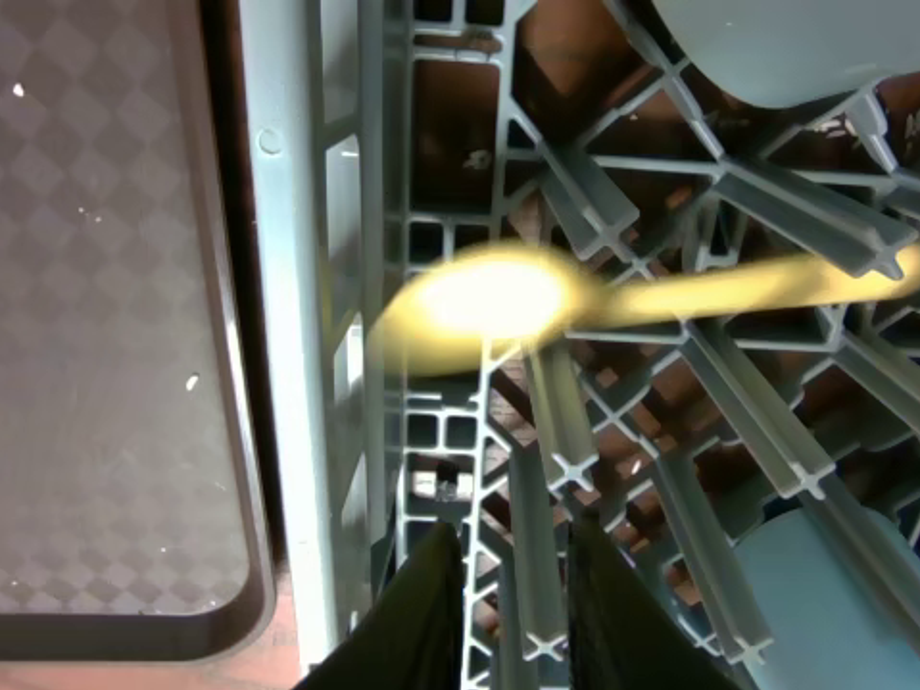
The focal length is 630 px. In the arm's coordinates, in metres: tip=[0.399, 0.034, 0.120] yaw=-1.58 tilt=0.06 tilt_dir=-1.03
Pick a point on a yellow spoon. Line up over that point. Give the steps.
Yellow spoon: at (513, 291)
Going straight down, the gripper lands at: (486, 351)
Error right in the picture ≈ 0.008 m
Error up in the picture ≈ 0.017 m
Picture right, in the arm's axes = (cos(yaw), sin(yaw)) = (cos(-1.58), sin(-1.58)) = (-0.009, -1.000)
Picture up, in the arm's axes = (-sin(yaw), cos(yaw)) = (1.000, -0.009)
Move = error right · picture right + error up · picture up = 0.008 · (-0.009, -1.000) + 0.017 · (1.000, -0.009) = (0.017, -0.008) m
New position = tip + move = (0.399, 0.034) + (0.017, -0.008) = (0.416, 0.026) m
Length of the move = √(0.017² + (-0.008)²) = 0.019 m
Already lined up (within 0.02 m)? 0.019 < 0.02, so yes
